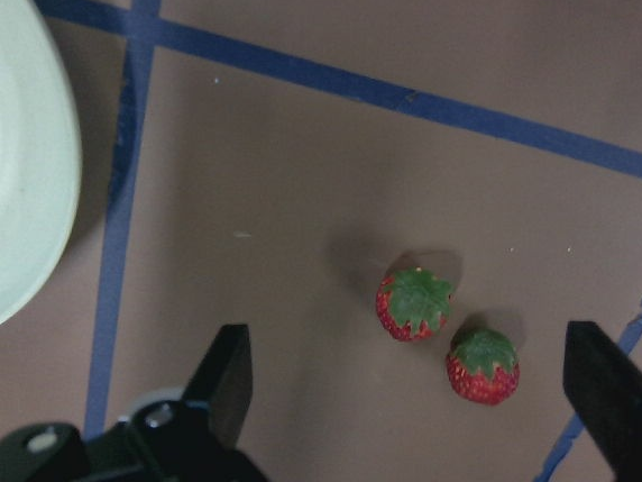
answer left or right: which way must the plate near [40, 153] move to be horizontally centred in the image? -> Right.
In the picture, would the plate near [40, 153] be moved right or left to get to the strawberry near [483, 361]? -> Right.
moving the gripper 1.9 cm forward: do the fingertips end up past the plate near [40, 153]? -> No.
Gripper should approach the strawberry near [483, 361]. Up or down in the image? -> Down.
If the robot picked up the plate near [40, 153], which way would it have to carry it in the image to reach the strawberry near [483, 361], down or up? -> Down.
